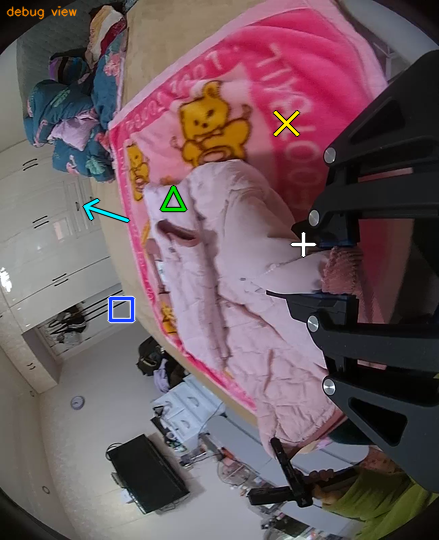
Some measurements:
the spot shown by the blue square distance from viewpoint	330.0 cm
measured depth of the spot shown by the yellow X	19.2 cm
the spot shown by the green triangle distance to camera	39.0 cm
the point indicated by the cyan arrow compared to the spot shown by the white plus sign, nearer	the spot shown by the white plus sign
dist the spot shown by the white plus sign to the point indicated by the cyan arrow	282.4 cm
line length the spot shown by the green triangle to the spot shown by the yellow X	26.6 cm
